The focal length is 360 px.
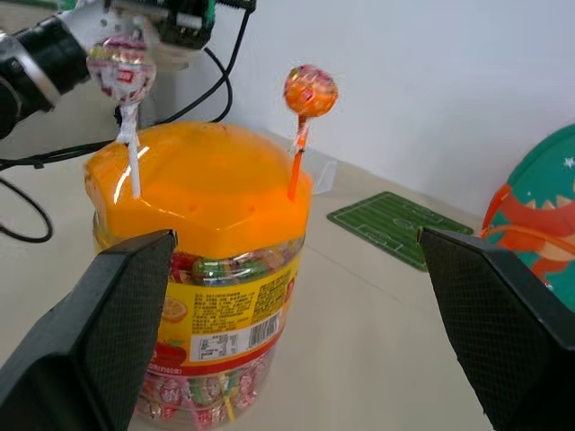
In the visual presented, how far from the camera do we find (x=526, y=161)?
1.731 ft

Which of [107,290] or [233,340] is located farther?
[233,340]

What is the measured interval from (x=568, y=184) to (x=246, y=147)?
0.501 m

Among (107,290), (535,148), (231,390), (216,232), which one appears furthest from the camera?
(535,148)

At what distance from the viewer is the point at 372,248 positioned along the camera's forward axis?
0.531 metres

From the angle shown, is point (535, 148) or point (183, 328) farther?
point (535, 148)

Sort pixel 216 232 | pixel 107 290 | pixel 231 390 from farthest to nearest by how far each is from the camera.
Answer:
1. pixel 231 390
2. pixel 216 232
3. pixel 107 290

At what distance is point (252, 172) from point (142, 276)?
124 mm

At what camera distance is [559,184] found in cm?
49.3

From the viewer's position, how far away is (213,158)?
0.196 m

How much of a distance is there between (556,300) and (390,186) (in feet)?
2.439

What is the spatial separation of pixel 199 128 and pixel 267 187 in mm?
68

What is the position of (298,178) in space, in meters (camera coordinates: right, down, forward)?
(0.010, -0.021, 0.207)

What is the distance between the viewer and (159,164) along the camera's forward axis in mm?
187

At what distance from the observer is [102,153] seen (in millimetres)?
199

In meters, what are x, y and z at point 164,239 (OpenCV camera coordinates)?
(-0.032, 0.007, 0.095)

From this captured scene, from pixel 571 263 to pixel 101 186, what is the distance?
576 mm

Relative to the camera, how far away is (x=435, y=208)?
0.706m

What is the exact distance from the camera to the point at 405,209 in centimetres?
67.7

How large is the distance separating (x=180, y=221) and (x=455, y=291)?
128 mm

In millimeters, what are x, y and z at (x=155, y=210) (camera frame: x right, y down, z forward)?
(-61, -2, 171)

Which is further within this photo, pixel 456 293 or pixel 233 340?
pixel 233 340

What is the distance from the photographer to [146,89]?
16.3 centimetres
